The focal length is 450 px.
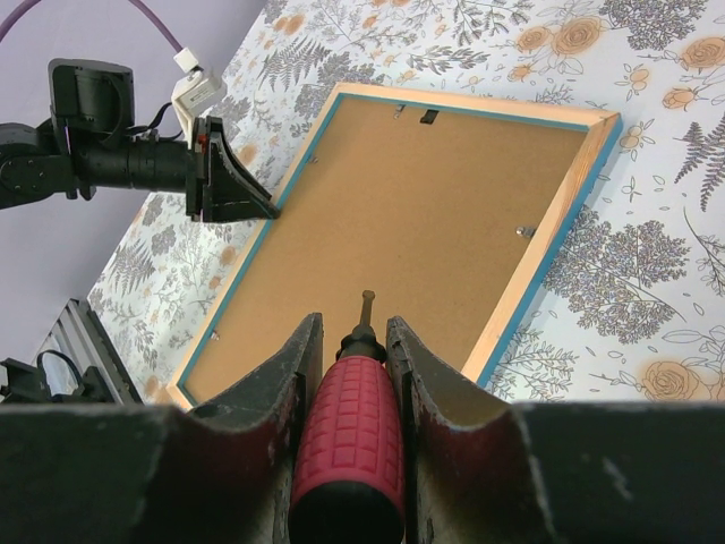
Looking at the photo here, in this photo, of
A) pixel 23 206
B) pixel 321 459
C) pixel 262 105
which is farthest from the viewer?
pixel 23 206

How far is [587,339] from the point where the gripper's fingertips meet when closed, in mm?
231

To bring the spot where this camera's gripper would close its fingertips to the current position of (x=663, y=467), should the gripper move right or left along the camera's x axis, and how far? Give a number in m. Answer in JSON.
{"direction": "right", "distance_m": 0.024}

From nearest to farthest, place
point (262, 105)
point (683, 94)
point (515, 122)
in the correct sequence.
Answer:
point (683, 94)
point (515, 122)
point (262, 105)

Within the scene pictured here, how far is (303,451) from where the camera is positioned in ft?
0.297

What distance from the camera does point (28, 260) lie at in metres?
0.764

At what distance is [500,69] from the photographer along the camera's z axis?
43.6 cm

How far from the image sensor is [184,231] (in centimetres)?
67.6

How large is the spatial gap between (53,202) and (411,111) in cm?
64.8

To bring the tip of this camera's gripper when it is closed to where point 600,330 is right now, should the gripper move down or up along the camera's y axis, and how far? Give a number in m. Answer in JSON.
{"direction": "down", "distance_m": 0.022}

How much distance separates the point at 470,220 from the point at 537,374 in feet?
0.458

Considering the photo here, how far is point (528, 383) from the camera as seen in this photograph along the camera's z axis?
0.324 m

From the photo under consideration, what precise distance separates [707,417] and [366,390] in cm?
7.9

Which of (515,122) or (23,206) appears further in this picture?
(23,206)

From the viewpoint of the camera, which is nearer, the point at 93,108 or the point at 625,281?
the point at 625,281

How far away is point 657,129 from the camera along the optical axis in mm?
332

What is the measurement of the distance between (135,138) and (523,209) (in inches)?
15.34

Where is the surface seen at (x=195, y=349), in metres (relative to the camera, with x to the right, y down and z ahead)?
(-0.201, 0.093, 0.539)

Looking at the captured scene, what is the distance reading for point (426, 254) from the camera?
0.400 metres

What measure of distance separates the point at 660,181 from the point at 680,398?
152 mm

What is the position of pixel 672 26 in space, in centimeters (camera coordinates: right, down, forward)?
(25.0, -19.8, 35.2)

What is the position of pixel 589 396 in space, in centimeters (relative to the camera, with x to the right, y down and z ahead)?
(15.6, 8.3, 29.9)

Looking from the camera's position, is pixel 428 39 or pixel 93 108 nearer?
pixel 93 108

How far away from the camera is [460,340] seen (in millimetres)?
354

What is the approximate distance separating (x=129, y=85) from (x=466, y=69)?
33.7cm

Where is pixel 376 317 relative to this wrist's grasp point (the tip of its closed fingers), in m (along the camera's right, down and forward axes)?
(0.017, 0.023, 0.259)

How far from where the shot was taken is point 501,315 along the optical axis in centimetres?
33.4
